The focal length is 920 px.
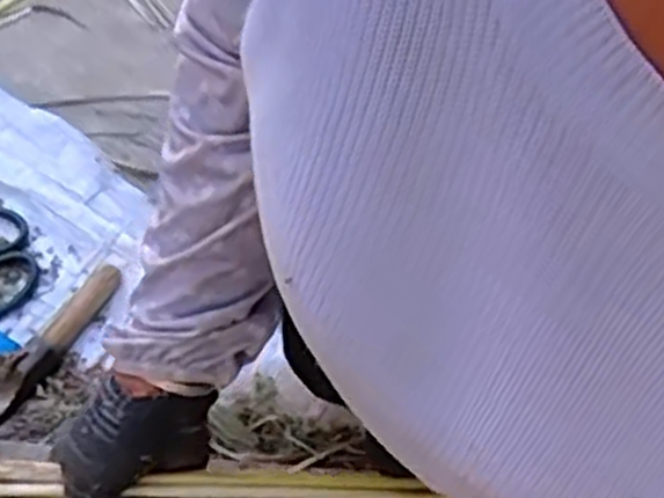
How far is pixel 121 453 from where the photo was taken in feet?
1.669

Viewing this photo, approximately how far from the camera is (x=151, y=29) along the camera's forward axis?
5.766 ft

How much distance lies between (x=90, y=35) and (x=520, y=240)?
151.0 cm

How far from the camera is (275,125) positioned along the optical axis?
0.323m

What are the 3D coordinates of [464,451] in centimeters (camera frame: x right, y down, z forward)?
(4.3, 6.6, 30.2)

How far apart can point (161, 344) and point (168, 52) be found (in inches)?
54.02

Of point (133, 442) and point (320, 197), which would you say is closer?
point (320, 197)

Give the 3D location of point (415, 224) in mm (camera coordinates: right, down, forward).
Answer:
(25, -8, 280)

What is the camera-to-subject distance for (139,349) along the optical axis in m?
0.504

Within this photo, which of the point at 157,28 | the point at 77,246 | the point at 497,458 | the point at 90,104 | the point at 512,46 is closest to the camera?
the point at 512,46

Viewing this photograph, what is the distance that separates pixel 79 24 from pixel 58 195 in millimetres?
876

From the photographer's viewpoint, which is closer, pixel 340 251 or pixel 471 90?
pixel 471 90

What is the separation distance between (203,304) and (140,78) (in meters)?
1.338

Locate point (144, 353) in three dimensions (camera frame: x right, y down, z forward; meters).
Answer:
(-0.103, 0.057, 0.503)

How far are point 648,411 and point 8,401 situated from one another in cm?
56.8

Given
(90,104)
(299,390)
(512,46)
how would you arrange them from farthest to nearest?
(90,104) > (299,390) > (512,46)

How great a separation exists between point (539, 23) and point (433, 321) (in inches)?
3.91

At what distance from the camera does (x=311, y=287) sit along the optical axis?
1.015ft

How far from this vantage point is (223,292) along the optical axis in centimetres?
50.3

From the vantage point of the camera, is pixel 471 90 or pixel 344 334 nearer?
pixel 471 90

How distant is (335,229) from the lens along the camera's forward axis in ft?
0.980

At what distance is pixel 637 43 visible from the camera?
0.214 metres

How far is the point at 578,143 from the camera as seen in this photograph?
0.786 feet
